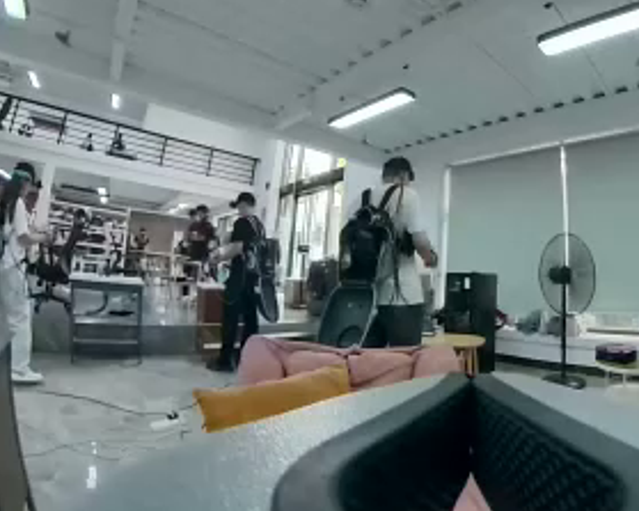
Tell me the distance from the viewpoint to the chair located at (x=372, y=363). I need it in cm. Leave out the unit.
105.3

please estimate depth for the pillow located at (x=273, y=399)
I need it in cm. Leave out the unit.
87.4

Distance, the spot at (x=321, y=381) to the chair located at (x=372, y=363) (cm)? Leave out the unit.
18.8

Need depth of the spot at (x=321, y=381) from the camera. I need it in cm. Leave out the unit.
94.1

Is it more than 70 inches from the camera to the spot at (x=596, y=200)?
Yes

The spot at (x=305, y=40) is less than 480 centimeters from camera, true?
Yes

